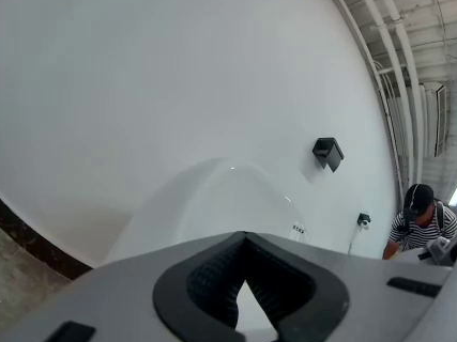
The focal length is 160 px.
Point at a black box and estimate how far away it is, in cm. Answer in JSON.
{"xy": [329, 153], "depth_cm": 81.7}
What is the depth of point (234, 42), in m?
0.62
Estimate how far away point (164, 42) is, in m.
0.47
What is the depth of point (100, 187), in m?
0.38
